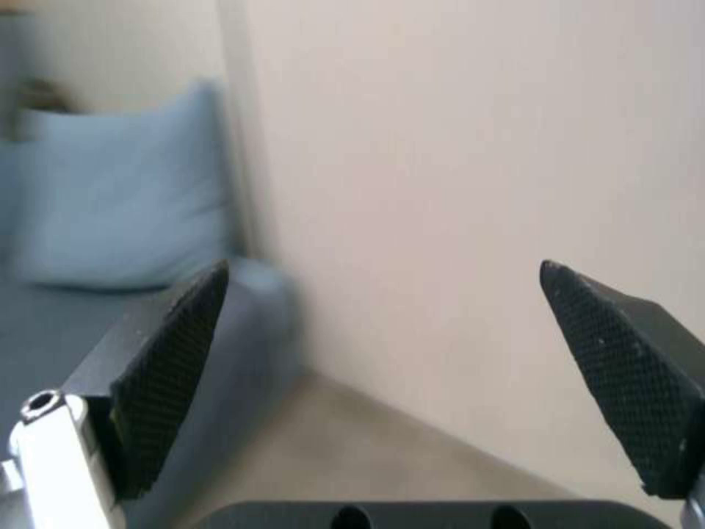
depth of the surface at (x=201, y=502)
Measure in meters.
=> 0.863 m.
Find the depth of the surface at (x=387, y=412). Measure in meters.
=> 1.012 m.
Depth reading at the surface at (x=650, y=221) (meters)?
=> 0.503 m.
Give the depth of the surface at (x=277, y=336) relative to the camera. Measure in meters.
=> 0.968 m.
